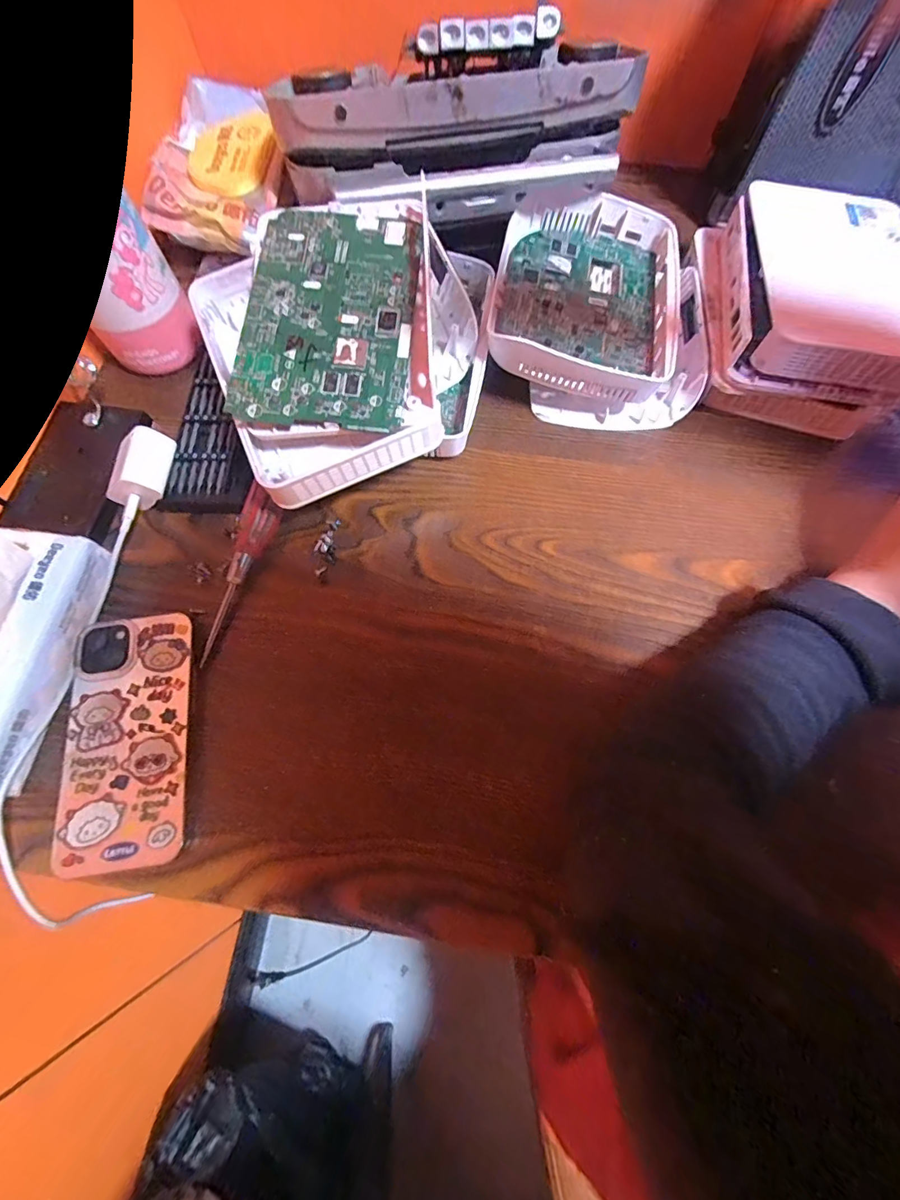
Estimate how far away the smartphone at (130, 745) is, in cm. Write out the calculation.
Edges: (127, 619), (115, 872)
Real span across the view ≈ 15.3 cm
Apparent span = √((127 - 115)² + (872 - 619)²) = 253 px
Focal length ≈ 450 px
Depth = focal length × real span / apparent span = 450 × 15.3 / 253 = 27.2 cm
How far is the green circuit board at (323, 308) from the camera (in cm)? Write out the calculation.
Edges: (326, 208), (326, 426)
Real span across the view ≈ 13.9 cm
Apparent span = 426 - 208 = 218 px
Depth = focal length × real span / apparent span = 450 × 13.9 / 218 = 28.7 cm
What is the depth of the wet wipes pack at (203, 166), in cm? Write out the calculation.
Edges: (242, 86), (199, 251)
Real span across the view ≈ 14.9 cm
Apparent span = √((242 - 199)² + (251 - 86)²) = 171 px
Depth = focal length × real span / apparent span = 450 × 14.9 / 171 = 39.2 cm
